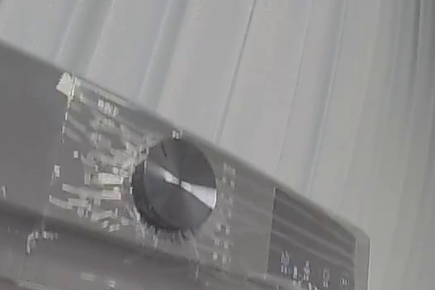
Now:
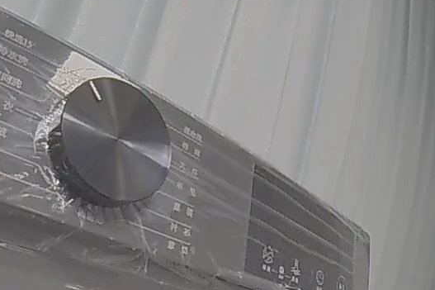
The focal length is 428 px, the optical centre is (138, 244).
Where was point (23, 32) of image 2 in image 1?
[111, 102]
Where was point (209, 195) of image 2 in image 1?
[241, 216]
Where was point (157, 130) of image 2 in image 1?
[206, 175]
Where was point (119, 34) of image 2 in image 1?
[144, 40]
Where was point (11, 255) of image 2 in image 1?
[106, 269]
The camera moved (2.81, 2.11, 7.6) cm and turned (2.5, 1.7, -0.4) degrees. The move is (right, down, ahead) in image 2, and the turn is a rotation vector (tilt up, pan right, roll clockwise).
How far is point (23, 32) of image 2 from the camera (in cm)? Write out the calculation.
Match in image 1: (111, 102)
Lens distortion: too large to triangulate
Depth by eye ≈ 18.1 cm
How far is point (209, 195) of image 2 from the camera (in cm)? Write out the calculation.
Match in image 1: (241, 216)
Lens distortion: small
Corrected for the turn = (241, 216) rotated by (-2.5, -1.7, 0.4) degrees = (228, 236)
Parallax in y = 236 - 195 = 41 px
Pixels from centre = 236 - 244 = -8 px
Depth = (focal length × move down - pixels from centre × move ahead) / parallax = (428 × 2.11 - (-8) × 7.6) / 41 = (903.08 - (-60.8)) / 41 = 963.88 / 41 = 23.5 cm
